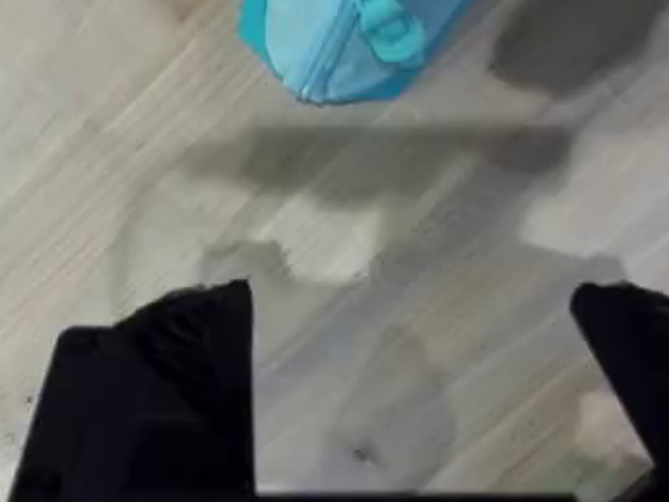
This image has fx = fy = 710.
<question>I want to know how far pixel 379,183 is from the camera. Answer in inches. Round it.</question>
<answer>13</answer>
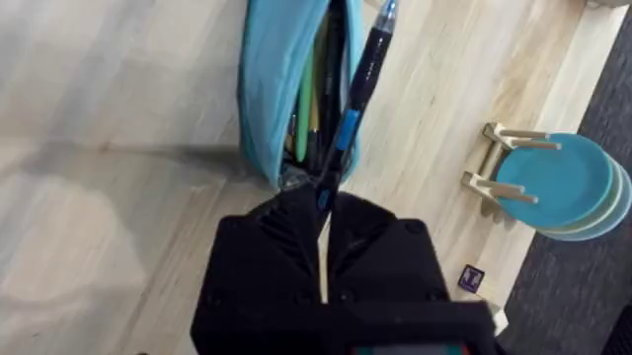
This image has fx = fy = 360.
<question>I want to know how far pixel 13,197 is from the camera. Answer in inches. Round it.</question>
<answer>10</answer>
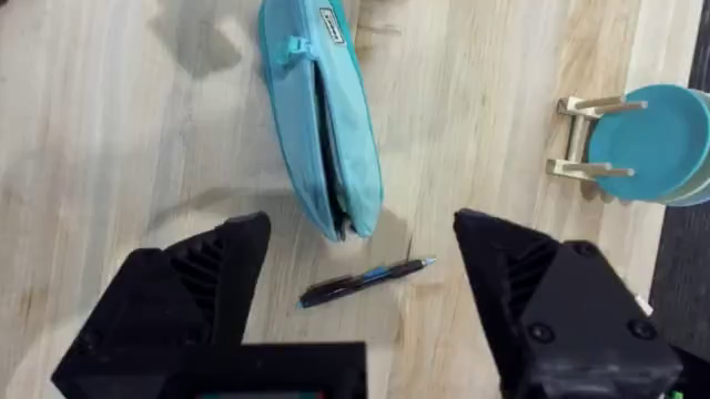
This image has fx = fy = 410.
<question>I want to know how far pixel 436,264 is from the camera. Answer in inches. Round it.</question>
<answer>17</answer>
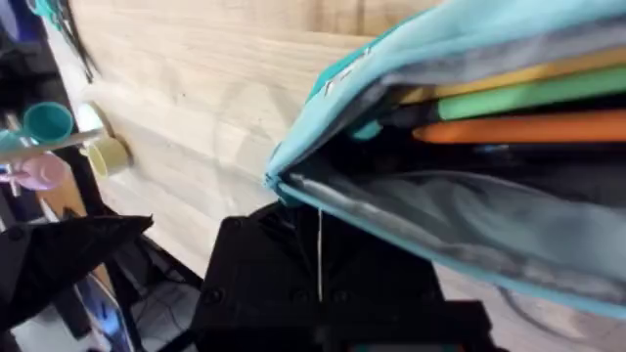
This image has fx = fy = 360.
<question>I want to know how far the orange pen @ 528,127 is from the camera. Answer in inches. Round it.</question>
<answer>5</answer>
